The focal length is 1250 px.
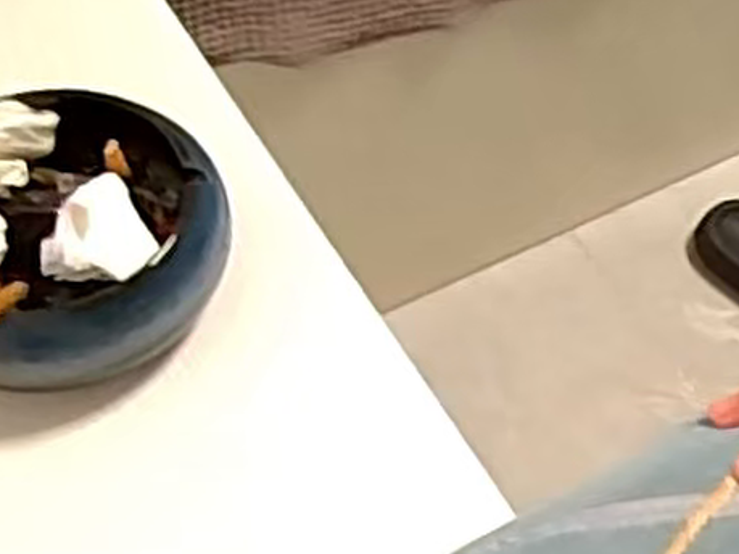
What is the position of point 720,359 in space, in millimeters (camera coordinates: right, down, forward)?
(323, 77, 1124)

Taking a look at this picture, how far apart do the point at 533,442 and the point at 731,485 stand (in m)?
0.657

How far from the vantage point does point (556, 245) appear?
48.09 inches

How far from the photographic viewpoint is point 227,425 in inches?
26.72

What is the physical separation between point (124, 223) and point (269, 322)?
0.519ft

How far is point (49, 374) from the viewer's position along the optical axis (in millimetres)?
503

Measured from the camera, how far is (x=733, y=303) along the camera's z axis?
1166mm

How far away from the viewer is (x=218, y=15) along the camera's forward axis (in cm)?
83.3

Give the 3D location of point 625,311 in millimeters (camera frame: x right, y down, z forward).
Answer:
(244, 33, 1172)

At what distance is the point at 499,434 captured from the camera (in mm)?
1071

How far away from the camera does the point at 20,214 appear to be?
536 mm

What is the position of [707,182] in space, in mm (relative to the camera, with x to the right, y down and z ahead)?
(359, -100, 1296)

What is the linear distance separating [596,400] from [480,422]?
10.9 cm

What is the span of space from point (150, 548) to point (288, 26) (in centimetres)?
36.5

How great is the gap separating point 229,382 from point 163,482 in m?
0.064

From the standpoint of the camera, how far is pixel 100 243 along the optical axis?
0.512 metres

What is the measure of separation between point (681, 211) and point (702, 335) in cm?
15.9

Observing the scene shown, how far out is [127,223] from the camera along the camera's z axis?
1.700 feet
